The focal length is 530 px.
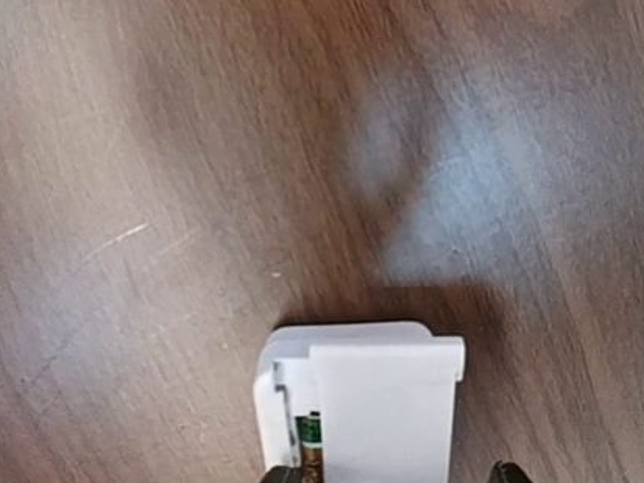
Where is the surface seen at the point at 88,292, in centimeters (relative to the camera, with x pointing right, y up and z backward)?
(-5.3, -1.2, -11.2)

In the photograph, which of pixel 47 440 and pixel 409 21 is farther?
pixel 47 440

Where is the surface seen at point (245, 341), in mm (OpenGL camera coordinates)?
(-17, -22, -113)

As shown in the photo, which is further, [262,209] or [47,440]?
[47,440]

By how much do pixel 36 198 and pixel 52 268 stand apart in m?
0.016

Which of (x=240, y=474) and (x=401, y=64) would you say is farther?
(x=240, y=474)

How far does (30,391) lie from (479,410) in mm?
113

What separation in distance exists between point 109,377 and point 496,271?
92 mm

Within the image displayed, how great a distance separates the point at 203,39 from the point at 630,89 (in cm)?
8.8

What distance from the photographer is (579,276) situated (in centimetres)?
10.5

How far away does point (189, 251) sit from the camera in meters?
0.108

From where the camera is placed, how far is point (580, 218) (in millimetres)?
101

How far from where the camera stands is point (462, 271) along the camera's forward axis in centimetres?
10.6

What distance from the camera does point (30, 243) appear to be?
11.0 centimetres

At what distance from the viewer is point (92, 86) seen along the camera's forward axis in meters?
0.100

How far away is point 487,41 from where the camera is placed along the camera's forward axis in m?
0.093

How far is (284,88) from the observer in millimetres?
98

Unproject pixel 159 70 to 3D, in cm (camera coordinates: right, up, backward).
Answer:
(-3.3, 3.3, -9.8)

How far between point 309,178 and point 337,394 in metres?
0.041

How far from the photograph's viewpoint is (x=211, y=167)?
0.338 ft
